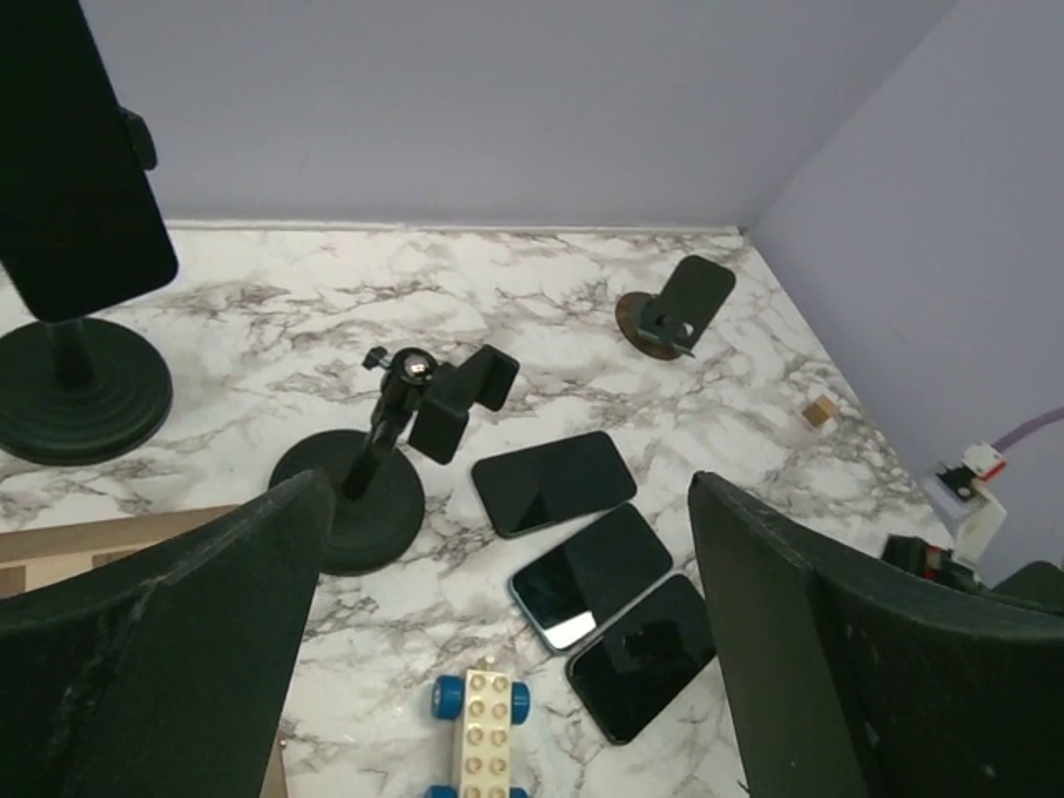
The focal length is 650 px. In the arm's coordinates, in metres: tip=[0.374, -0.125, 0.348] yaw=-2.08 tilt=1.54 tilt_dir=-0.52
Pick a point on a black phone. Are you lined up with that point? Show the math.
Black phone: at (559, 481)
Where the gripper would land if lowered straight down: (304, 746)
Gap right in the picture ≈ 0.168 m
Gap up in the picture ≈ 0.219 m
Picture right, in the arm's axes = (cos(yaw), sin(yaw)) = (cos(-2.08), sin(-2.08)) = (-0.487, -0.873)
Picture up, in the arm's axes = (-sin(yaw), cos(yaw)) = (0.873, -0.487)
Move = gap right * picture right + gap up * picture up = 0.168 * (-0.487, -0.873) + 0.219 * (0.873, -0.487) = (0.109, -0.253) m
Goal = tip + move = (0.374, -0.125) + (0.109, -0.253) = (0.483, -0.378) m
Distance to move = sqrt(0.109^2 + (-0.253)^2) = 0.275 m
Lined up (within 0.02 m)? 0.275 >= 0.02, so no
